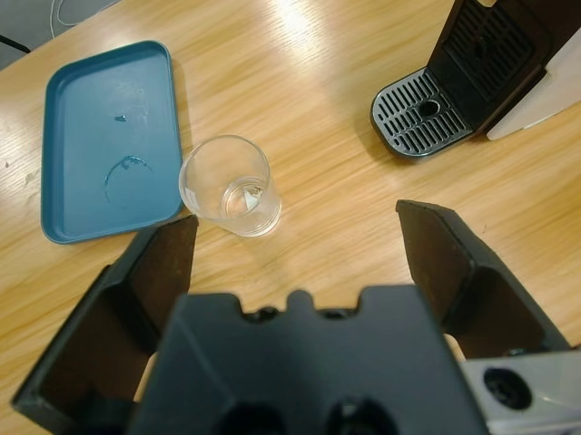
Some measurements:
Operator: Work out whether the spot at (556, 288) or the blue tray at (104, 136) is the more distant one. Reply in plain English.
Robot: Between the spot at (556, 288) and the blue tray at (104, 136), the greater distance from the camera belongs to the blue tray at (104, 136).
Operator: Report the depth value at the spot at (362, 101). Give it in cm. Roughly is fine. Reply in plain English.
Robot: The depth of the spot at (362, 101) is 30 cm.
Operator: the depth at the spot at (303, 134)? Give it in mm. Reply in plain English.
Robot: The z-distance from the camera to the spot at (303, 134) is 298 mm.
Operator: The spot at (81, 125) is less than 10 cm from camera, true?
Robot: No.
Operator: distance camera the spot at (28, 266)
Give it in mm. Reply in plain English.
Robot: The camera sees the spot at (28, 266) at a depth of 300 mm.
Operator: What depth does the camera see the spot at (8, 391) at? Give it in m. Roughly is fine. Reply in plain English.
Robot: From where the picture was taken, the spot at (8, 391) is about 0.27 m away.
